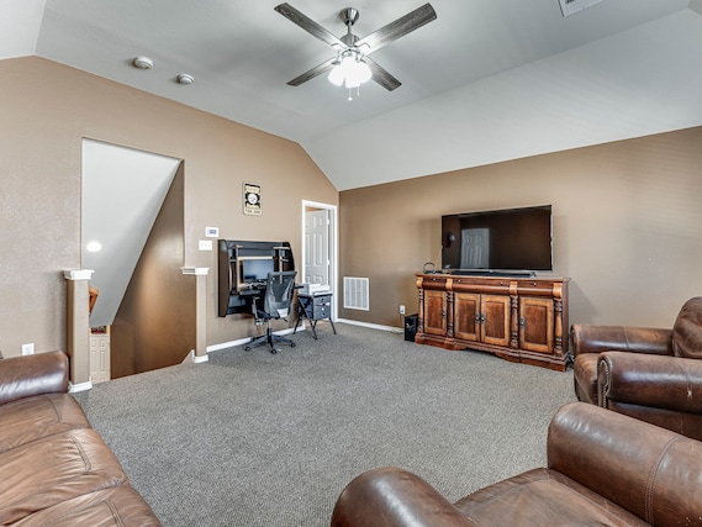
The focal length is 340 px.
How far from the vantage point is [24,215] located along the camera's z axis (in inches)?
112

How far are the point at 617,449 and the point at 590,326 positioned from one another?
5.85ft

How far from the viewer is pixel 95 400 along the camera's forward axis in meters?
2.70

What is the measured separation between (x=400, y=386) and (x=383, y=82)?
105 inches

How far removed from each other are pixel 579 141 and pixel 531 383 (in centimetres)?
265

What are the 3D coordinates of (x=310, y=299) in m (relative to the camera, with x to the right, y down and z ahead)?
(-0.59, 0.50, 4.76)

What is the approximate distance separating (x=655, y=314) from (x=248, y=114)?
196 inches

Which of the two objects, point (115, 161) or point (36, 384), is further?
point (115, 161)

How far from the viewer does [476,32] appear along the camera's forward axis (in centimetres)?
278

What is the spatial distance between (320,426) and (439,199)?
3.65 meters

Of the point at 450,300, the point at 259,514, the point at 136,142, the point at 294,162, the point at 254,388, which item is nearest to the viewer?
the point at 259,514

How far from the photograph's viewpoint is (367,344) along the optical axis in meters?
4.51

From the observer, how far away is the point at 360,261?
5810 millimetres

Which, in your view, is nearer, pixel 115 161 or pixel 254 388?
pixel 254 388

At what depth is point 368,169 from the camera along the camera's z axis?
5386 mm

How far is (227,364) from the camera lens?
3649 mm

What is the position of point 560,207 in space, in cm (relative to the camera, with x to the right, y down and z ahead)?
(240, -64, 406)

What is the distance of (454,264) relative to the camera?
181 inches

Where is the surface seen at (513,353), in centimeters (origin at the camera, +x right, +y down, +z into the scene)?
(180, 100, 389)

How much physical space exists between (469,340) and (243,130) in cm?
399

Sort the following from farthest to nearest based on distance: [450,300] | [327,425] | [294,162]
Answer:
1. [294,162]
2. [450,300]
3. [327,425]

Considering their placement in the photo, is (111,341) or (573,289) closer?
(573,289)

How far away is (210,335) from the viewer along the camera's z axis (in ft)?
13.7
